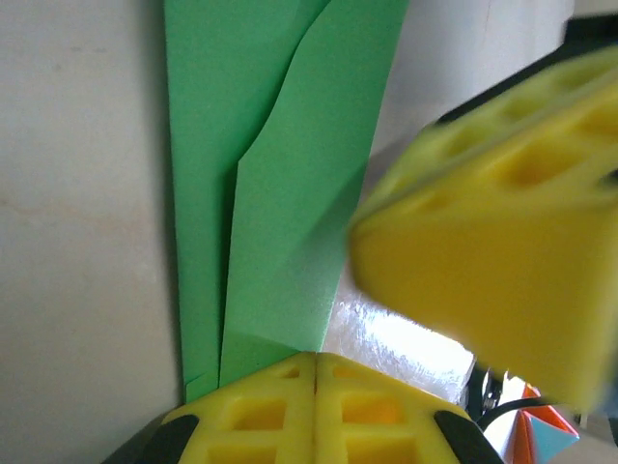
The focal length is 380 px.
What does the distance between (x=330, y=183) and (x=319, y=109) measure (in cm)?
1.7

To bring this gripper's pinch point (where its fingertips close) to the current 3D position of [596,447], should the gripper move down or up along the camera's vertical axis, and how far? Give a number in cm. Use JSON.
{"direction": "down", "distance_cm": 109.2}

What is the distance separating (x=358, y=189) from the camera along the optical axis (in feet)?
0.317

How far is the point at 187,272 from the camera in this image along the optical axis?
6.3 centimetres

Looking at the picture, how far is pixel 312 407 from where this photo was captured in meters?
0.066

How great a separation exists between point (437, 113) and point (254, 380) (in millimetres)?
116

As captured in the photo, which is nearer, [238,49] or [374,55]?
[238,49]

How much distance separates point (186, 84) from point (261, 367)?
0.186 feet

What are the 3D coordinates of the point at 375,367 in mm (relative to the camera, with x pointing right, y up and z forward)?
(24, -49, 136)

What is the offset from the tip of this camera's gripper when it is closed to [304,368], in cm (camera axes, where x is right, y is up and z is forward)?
(-0.3, 0.6, -1.3)

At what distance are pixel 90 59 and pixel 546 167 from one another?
0.065 metres

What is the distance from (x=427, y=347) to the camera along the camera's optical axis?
0.182 meters

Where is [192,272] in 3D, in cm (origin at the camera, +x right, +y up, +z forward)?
(-2.0, -0.7, 6.4)

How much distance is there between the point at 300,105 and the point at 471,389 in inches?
11.25

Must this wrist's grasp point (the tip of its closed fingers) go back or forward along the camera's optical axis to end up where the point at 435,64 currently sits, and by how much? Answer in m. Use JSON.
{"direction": "forward", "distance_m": 0.040}

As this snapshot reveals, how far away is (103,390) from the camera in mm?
57

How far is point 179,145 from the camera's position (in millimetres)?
58

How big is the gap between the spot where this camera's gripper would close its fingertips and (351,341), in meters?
0.027

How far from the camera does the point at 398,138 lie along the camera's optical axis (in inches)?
4.70

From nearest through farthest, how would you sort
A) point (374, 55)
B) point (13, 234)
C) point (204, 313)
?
point (13, 234) → point (204, 313) → point (374, 55)

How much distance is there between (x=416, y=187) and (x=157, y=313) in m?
0.047

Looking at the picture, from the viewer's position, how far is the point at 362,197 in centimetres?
10.7

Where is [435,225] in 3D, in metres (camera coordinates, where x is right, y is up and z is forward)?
(0.018, 0.001, 0.053)

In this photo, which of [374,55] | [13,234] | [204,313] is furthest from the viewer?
[374,55]

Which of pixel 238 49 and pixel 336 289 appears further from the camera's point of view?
pixel 336 289

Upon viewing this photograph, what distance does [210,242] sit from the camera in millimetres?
65

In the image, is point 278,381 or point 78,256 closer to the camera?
point 78,256
